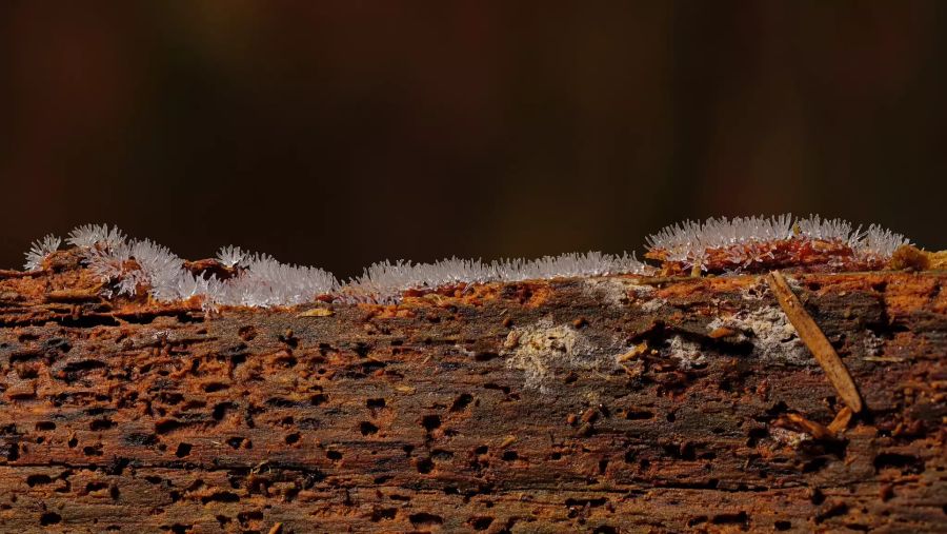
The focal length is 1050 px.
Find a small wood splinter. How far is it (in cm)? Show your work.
Position in the image: (815, 341)
Edges: (770, 273), (861, 410)
Span in the image = √((861 - 770)² + (410 - 273)²) = 164 px
Real span ≈ 1.1 cm
Distance from the camera = focal length × real span / span in the image = 1050 × 1.1 / 164 = 7.0 cm
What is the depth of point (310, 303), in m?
0.082
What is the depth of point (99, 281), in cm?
8.6
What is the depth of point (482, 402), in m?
0.077
